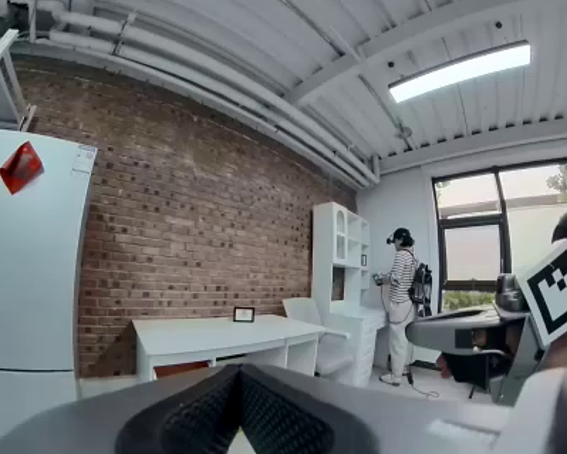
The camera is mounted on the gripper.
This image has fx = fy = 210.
What's the z-distance of point x=390, y=369 from the camera?
a: 44.4 ft
b: 7.7 ft
c: 13.8 ft
d: 24.8 ft
b
What's the z-distance of point x=343, y=178 from the camera?
a: 40.0 ft
b: 5.8 ft
c: 21.1 ft
d: 11.1 ft
d
What's the z-distance of point x=151, y=155 from the camera?
a: 6.7 ft
b: 4.4 ft
b
What's the z-distance of point x=411, y=325 from the camera?
a: 0.2 ft
b: 0.4 ft
c: 0.7 ft
c
What's the z-distance of point x=107, y=245 from the camera?
a: 11.3 ft
b: 1.9 ft
c: 6.2 ft
d: 3.4 ft
d
What's the z-distance of point x=171, y=154 from the camera?
a: 4.8 ft
b: 8.2 ft
c: 2.8 ft
a
